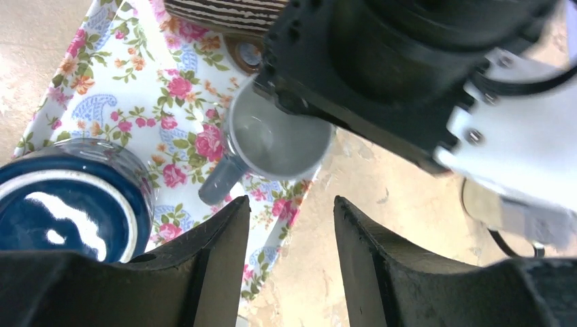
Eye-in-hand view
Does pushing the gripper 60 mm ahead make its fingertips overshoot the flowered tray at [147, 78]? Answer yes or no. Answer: no
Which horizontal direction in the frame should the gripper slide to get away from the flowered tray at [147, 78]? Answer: right
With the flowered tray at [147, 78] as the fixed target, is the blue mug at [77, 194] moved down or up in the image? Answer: up
